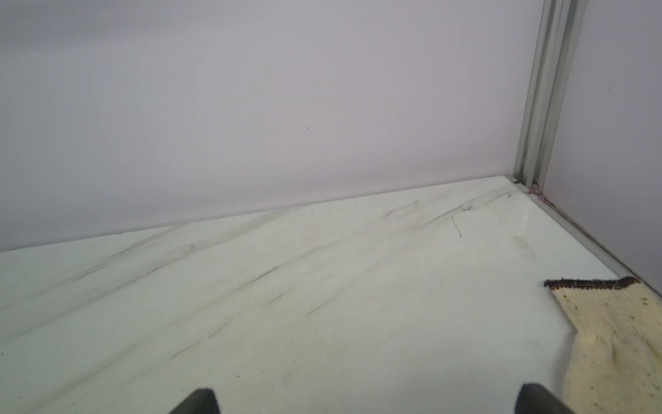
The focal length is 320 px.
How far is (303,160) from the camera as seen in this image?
429mm

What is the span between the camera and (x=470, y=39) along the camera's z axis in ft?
1.226

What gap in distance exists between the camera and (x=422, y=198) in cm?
39.3

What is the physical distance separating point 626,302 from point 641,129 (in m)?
0.157

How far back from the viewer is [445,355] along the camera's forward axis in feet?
0.714

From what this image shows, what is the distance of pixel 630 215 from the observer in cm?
28.2

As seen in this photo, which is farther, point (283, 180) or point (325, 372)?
point (283, 180)

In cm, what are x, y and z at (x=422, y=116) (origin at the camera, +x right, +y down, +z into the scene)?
(12.1, -11.0, 41.2)

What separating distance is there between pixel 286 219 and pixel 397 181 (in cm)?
16.8

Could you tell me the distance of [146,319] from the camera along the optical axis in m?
0.287

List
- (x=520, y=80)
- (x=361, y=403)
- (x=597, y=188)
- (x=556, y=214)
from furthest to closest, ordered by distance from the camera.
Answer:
(x=520, y=80) → (x=556, y=214) → (x=597, y=188) → (x=361, y=403)

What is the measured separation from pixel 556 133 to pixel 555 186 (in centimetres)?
6.2

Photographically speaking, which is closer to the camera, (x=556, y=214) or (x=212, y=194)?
(x=556, y=214)

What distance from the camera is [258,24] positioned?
357mm

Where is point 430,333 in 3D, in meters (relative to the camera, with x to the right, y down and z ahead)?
(0.077, 0.091, 0.233)

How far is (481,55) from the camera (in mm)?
382

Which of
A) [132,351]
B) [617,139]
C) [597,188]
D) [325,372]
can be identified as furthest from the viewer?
[597,188]

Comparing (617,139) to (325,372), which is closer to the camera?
(325,372)

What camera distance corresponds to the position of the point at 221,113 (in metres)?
0.396

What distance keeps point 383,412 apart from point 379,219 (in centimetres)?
20.6

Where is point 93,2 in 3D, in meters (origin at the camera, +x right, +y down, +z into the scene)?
(-0.227, -0.184, 0.343)

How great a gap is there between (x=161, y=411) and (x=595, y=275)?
0.354m

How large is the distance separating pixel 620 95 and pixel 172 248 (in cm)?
48.7
